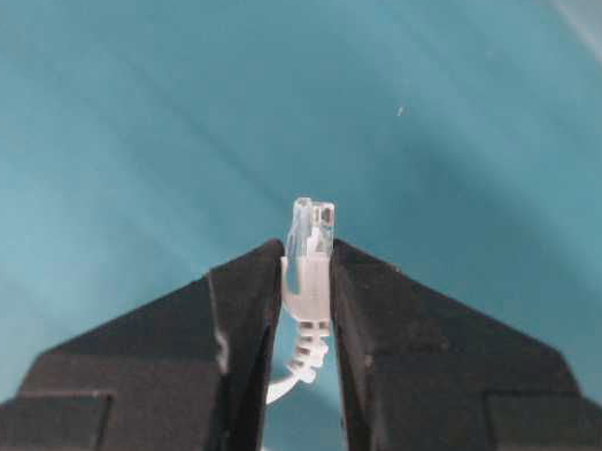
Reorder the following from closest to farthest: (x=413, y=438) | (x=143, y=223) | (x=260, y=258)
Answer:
(x=413, y=438) < (x=260, y=258) < (x=143, y=223)

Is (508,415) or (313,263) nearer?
(508,415)

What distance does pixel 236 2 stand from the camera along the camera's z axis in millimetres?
255

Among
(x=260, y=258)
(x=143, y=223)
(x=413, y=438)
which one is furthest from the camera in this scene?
(x=143, y=223)

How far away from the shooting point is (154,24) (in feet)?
0.81

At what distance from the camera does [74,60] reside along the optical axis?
239mm

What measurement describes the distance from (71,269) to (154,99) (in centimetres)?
6.1

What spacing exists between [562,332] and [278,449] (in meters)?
0.12

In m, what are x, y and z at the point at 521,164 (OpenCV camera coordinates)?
(0.083, -0.023, 0.280)

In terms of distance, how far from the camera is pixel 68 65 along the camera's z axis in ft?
0.78

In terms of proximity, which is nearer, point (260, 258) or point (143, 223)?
point (260, 258)

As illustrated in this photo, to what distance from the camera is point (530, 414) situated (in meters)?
0.07

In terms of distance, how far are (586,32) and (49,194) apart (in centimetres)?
21.2

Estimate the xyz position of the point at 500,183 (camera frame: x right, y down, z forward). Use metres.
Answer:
(0.074, -0.016, 0.277)

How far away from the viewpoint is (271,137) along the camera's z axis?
25.4 centimetres

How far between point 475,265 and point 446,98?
0.204 feet

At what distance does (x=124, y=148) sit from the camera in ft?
0.79

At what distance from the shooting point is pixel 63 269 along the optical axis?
0.23 meters

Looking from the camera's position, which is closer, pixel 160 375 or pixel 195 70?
pixel 160 375

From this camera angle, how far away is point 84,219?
23.4cm

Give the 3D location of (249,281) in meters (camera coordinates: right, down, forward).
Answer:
(-0.008, 0.009, 0.114)

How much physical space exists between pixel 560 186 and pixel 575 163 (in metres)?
0.01
